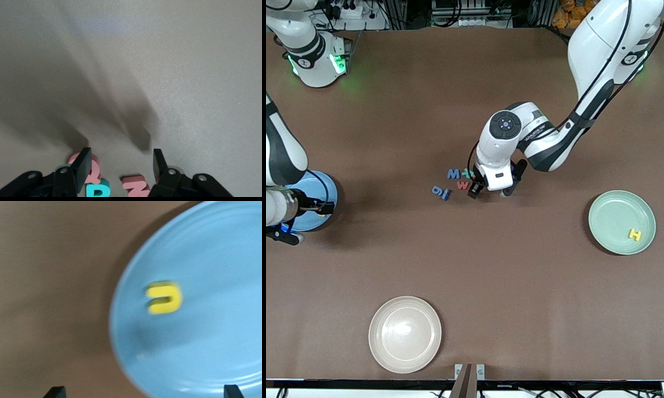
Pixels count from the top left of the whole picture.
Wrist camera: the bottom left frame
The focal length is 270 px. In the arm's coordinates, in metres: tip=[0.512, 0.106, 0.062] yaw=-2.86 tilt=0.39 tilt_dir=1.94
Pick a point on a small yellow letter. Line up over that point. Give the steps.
Small yellow letter: at (164, 298)
Spot straight below the gripper: (146, 332)
Offset right in the picture ≈ 0.015 m
Offset up in the picture ≈ 0.030 m
Picture right, in the arm's axes = (cos(yaw), sin(yaw)) = (cos(-2.86), sin(-2.86)) = (-0.961, -0.278)
Picture up, in the arm's axes = (-sin(yaw), cos(yaw)) = (0.278, -0.961)
Move = offset right × picture right + offset up × picture up = 0.015 × (-0.961, -0.278) + 0.030 × (0.278, -0.961) = (-0.006, -0.033) m
Goal = tip + move = (0.512, 0.106) + (-0.006, -0.033) = (0.506, 0.073) m
Distance to move = √((-0.006)² + (-0.033)²) = 0.034 m
Lined up before moving (within 0.02 m)? 0.034 ≥ 0.02, so no
